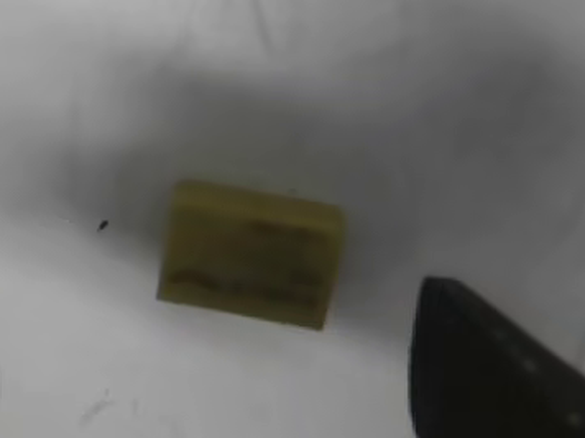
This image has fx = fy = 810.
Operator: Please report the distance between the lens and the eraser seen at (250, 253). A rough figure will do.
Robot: 0.14 meters
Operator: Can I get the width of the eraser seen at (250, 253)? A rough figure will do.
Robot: 0.03 meters
